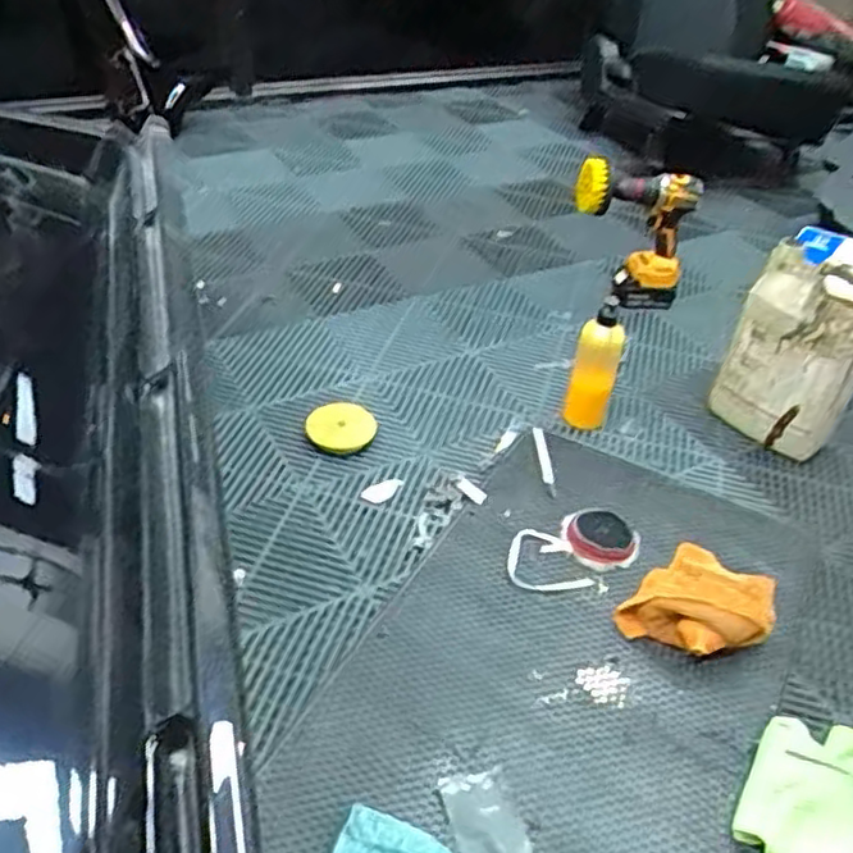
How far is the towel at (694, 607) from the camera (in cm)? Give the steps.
Opposite edges: (612, 613), (775, 613)
True size ~ 18.5 cm
Apparent size = 775 - 612 = 163 px
Focal length ~ 860 px
Depth = focal length * true size / apparent size = 860 * 18.5 / 163 = 97.6 cm
